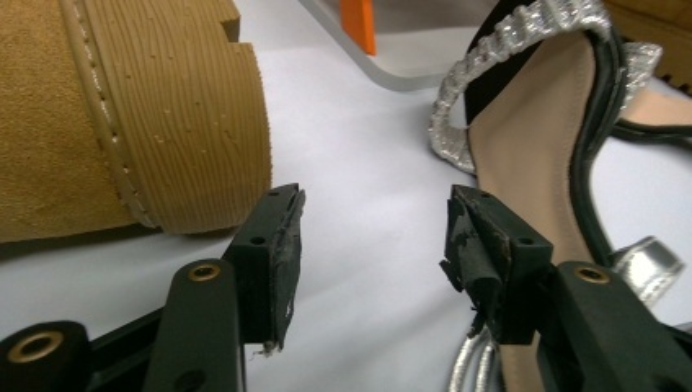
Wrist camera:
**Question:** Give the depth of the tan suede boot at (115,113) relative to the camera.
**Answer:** around 92 mm

